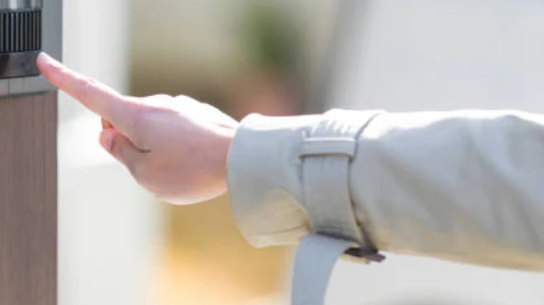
Q: For the log: distance between the speaker grille at <16, 31> and the sleeve cuff at <268, 179>?
A: ~0.25 m.
Q: For the log: distance between the surface at <25, 155> and the surface at <359, 163>?
A: ~0.29 m.
Q: For the log: distance between the surface at <485, 205> and the surface at <516, 154>?
A: ~0.05 m.
